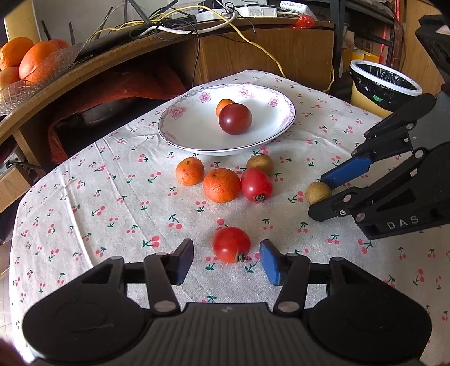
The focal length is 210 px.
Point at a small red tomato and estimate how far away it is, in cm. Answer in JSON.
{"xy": [231, 244], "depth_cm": 14.4}
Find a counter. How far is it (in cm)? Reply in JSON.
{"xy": [84, 197], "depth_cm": 21.9}
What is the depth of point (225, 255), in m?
0.144
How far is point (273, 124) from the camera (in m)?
0.259
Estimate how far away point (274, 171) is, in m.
0.219
